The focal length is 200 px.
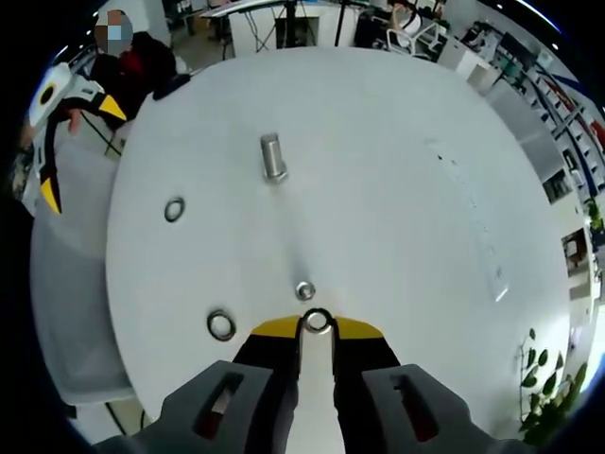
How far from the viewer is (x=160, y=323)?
17.5cm

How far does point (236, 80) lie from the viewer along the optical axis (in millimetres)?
323

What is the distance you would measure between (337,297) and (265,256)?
0.088 metres

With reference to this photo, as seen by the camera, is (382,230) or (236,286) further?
(382,230)

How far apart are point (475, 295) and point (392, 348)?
0.153 m

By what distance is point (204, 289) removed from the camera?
0.636 feet

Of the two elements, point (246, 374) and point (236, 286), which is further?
point (236, 286)

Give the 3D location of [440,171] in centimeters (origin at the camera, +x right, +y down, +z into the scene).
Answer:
(21.2, -9.7, 26.7)

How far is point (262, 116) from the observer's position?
280mm

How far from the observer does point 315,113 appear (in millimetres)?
288

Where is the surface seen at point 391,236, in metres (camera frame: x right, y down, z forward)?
(0.097, 0.007, 0.225)

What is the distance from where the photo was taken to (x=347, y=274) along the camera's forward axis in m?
0.209

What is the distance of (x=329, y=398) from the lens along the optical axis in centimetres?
16.2

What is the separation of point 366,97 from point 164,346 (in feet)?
1.685

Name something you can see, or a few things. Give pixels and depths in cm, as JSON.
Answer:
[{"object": "gripped washer", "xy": [318, 322], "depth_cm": 12.5}]

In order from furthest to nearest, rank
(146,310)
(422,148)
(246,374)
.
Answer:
(422,148), (146,310), (246,374)

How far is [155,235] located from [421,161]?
1.323 feet

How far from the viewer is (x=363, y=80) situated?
34.1 cm
